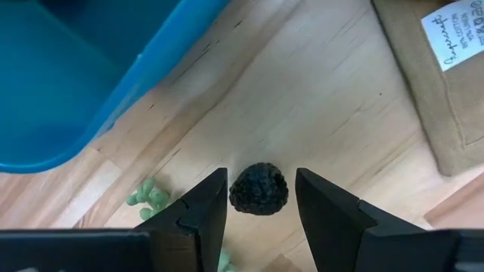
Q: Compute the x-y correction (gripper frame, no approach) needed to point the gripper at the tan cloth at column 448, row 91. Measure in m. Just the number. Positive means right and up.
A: 0.08, 0.04
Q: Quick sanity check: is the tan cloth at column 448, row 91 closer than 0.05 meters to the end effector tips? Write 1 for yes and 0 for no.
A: 0
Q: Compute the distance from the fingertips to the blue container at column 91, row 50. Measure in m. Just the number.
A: 0.09
